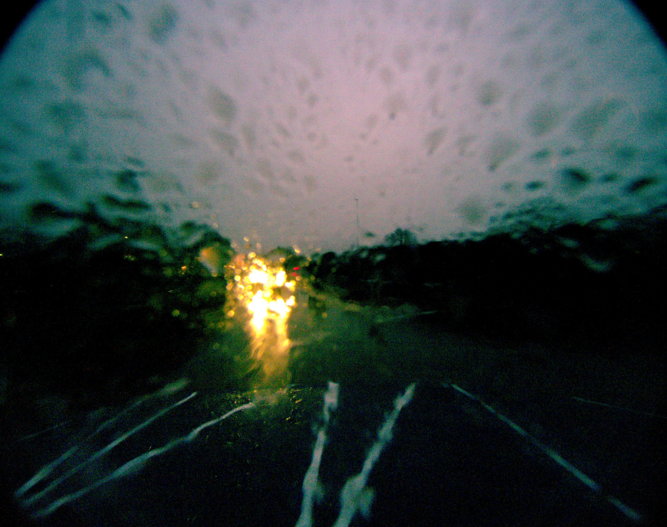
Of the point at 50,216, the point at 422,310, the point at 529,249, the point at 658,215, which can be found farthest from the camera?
the point at 658,215

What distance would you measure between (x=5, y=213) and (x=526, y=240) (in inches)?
1158

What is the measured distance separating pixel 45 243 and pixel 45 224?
5.57 feet

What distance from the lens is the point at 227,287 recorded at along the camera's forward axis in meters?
18.4

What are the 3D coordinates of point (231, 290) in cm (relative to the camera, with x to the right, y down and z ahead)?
(-707, 168, 1607)

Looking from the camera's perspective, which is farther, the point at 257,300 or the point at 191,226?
the point at 191,226

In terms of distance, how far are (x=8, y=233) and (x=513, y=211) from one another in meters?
50.5

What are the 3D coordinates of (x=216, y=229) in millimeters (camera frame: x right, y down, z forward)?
(-16518, -5030, 32690)

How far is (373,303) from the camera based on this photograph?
902 cm

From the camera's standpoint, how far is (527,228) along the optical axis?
4072 centimetres

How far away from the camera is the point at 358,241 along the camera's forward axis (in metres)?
23.3

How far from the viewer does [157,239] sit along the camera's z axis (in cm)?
1527

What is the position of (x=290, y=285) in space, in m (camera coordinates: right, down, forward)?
(-3.47, 1.50, 18.53)

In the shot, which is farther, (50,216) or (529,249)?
(50,216)

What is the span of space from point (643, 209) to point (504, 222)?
43.9 feet

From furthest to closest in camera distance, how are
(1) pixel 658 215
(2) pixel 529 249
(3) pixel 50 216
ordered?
(1) pixel 658 215 → (3) pixel 50 216 → (2) pixel 529 249

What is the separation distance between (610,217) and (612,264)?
50.2 metres

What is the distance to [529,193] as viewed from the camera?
113 feet

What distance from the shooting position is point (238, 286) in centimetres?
1932

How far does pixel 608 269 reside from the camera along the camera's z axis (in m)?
11.5

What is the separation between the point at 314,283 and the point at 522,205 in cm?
3796

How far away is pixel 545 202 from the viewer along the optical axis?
33.5m
